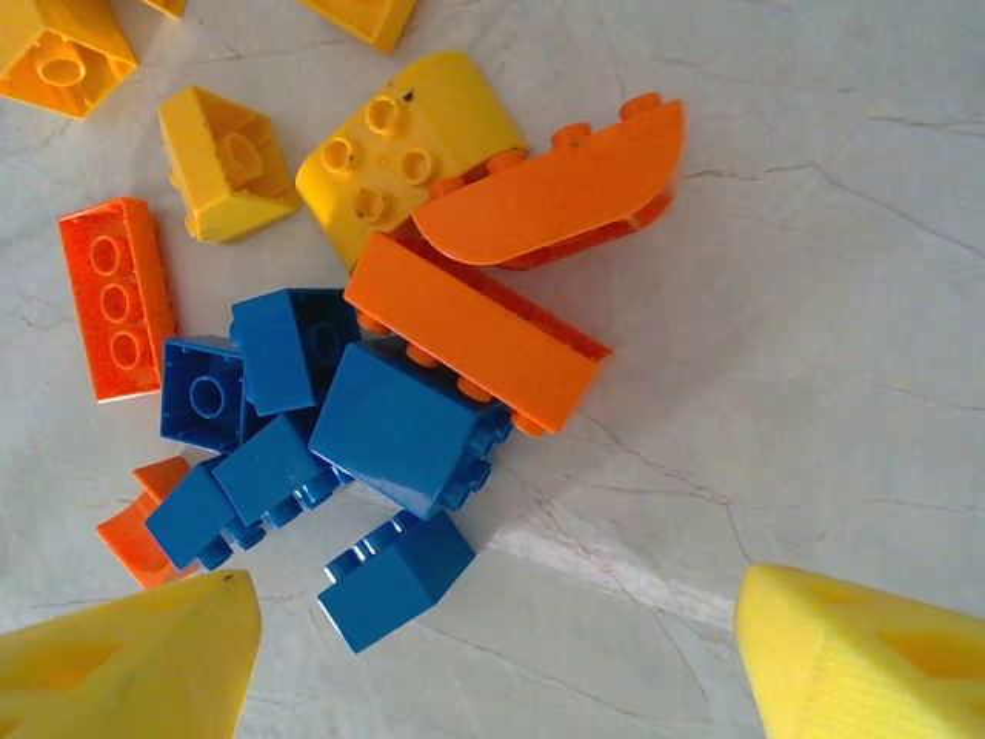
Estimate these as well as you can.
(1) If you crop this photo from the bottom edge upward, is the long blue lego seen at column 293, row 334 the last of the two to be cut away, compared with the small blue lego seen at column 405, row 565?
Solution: yes
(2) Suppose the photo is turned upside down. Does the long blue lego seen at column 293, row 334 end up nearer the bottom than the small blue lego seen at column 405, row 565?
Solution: yes
